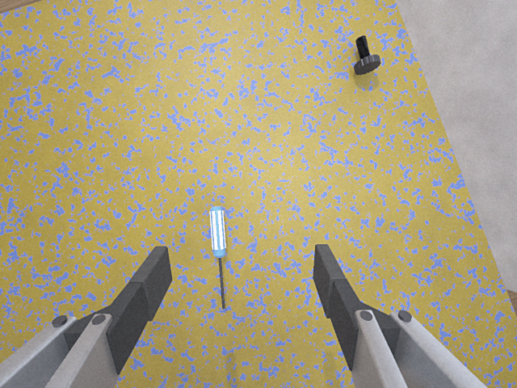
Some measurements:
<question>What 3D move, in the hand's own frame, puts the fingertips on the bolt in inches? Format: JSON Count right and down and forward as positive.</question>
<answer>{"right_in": 5.3, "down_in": -5.7, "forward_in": 7.0}</answer>
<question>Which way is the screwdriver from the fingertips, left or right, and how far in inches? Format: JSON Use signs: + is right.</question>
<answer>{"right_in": -1.4}</answer>
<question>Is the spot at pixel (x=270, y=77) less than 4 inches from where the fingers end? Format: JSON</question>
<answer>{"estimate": false}</answer>
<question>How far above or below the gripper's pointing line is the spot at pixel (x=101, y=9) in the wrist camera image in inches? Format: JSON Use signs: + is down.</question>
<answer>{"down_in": -8.2}</answer>
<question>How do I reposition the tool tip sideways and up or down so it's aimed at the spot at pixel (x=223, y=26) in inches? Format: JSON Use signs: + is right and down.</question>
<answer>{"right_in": -1.2, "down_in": -7.5}</answer>
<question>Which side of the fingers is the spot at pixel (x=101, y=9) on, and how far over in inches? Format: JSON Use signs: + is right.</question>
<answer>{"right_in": -7.2}</answer>
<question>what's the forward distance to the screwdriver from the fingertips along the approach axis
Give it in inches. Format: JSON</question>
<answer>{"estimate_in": 4.5}</answer>
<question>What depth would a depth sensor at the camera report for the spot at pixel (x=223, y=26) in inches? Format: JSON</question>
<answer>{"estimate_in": 11.8}</answer>
